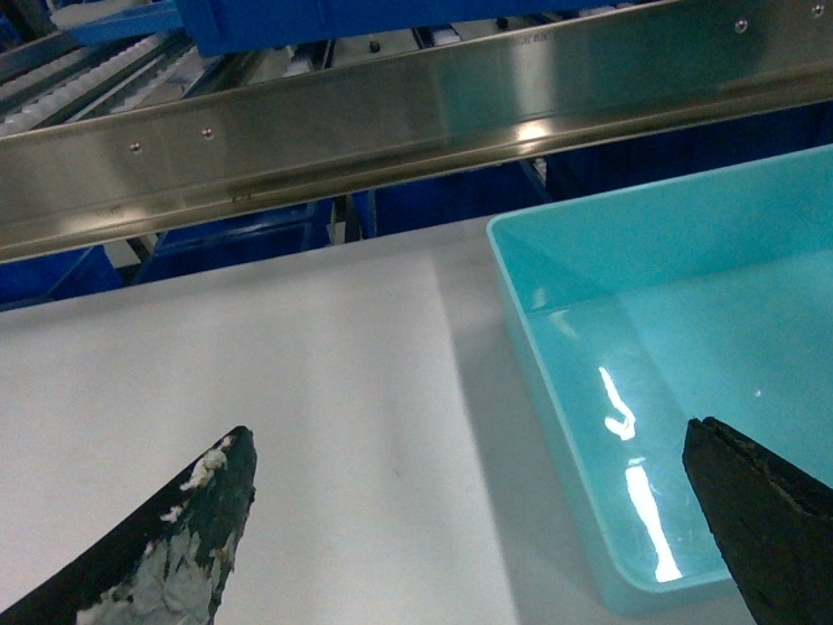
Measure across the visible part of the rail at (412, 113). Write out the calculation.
Real span ≈ 9.4 cm
Edge pixels: (401, 56), (425, 175)
Span in pixels = √((425 − 401)² + (175 − 56)²) = 121 px
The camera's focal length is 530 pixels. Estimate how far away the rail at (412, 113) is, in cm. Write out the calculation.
Distance from the camera = focal length × real span ÷ span in pixels = 530 × 9.4 ÷ 121 = 41.2 cm
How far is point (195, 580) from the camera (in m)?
0.078
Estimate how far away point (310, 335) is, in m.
0.462
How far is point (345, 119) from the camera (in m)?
0.413
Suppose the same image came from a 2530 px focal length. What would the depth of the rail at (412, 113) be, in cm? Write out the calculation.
Distance from the camera = focal length × real span ÷ span in pixels = 2530 × 9.4 ÷ 121 = 196.5 cm
